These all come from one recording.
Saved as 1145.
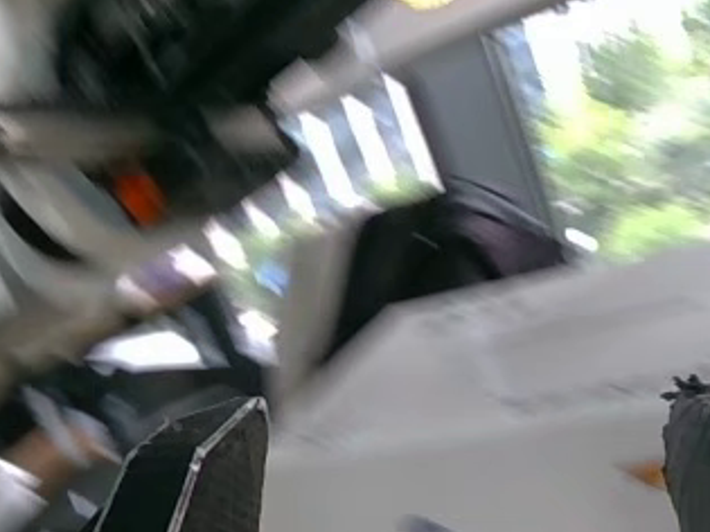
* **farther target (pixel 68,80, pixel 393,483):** pixel 393,483
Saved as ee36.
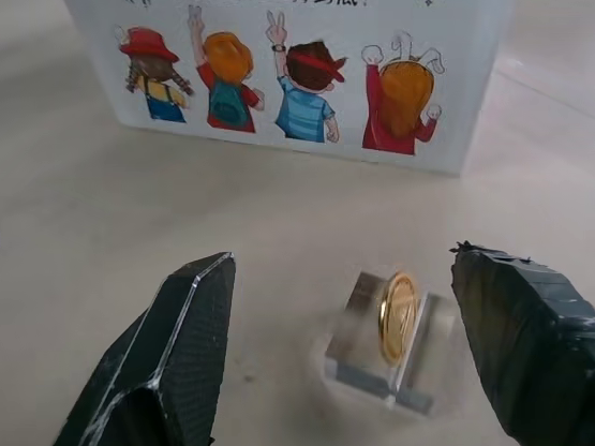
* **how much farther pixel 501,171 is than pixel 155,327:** 0.12 m
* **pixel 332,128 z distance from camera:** 0.18 m
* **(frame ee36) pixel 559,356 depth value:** 0.06 m
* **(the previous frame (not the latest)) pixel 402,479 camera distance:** 0.22 m
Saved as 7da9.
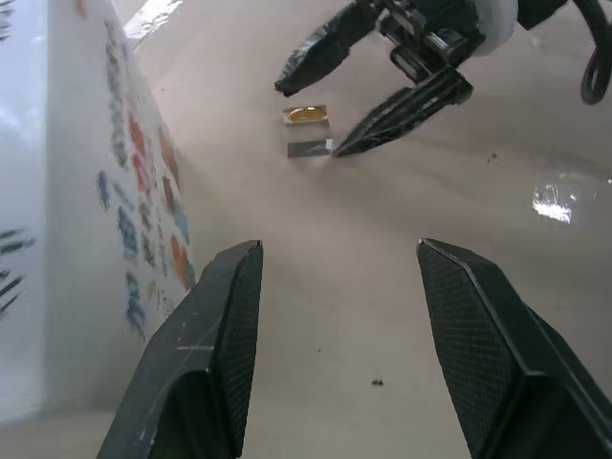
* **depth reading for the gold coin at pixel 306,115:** 0.27 m
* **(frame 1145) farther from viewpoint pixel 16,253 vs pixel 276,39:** pixel 16,253
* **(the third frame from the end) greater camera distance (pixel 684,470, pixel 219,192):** pixel 219,192
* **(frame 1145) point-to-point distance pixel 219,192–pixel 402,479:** 0.08 m
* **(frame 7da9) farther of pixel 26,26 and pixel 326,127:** pixel 326,127
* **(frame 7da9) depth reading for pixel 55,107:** 0.10 m
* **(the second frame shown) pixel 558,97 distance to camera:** 0.22 m
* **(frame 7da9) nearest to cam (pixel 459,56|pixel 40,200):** pixel 40,200
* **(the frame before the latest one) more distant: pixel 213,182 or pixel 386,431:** pixel 213,182
